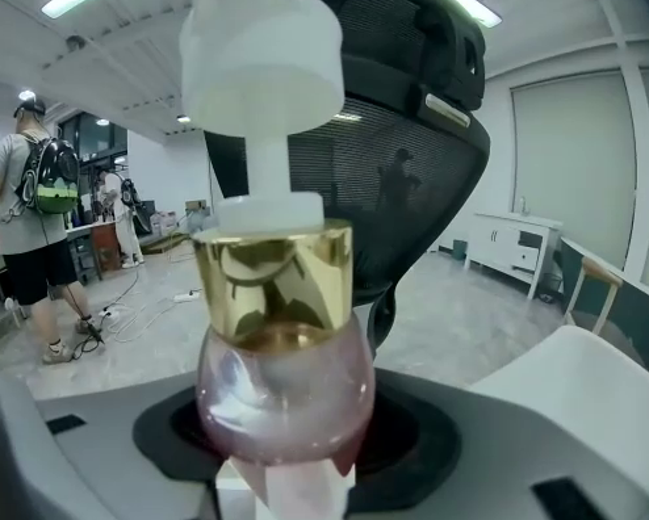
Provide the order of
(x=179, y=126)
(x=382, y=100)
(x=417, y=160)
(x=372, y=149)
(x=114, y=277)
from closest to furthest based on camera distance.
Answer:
1. (x=382, y=100)
2. (x=372, y=149)
3. (x=417, y=160)
4. (x=114, y=277)
5. (x=179, y=126)

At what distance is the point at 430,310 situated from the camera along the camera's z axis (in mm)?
1454

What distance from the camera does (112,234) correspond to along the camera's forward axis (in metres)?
1.946

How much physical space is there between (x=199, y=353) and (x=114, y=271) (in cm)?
266.2

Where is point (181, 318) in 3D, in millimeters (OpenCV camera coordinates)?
(-1037, 429, 1191)

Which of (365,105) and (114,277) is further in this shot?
(114,277)

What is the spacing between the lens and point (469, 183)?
0.323 meters

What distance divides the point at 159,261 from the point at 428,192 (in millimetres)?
3426

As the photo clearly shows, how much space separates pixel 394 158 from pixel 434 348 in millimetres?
1172

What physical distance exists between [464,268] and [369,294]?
104.55 inches

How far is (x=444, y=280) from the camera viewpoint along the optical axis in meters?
2.012

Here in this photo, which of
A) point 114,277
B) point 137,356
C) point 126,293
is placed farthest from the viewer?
point 114,277

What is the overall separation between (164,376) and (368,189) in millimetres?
1159

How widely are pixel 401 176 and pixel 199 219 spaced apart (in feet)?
17.083

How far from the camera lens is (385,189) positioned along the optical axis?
26.8 cm

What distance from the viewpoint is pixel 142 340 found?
891 mm

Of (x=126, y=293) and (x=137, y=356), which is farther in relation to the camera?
(x=126, y=293)

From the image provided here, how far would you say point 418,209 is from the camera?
0.320 m

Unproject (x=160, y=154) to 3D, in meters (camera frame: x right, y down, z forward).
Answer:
(-4.050, -2.814, 3.721)

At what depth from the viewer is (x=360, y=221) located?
293 millimetres

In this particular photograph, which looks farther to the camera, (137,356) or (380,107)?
(137,356)

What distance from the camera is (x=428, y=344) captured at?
108.3 centimetres

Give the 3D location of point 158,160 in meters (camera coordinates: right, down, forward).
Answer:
(-4.132, -2.649, 3.738)
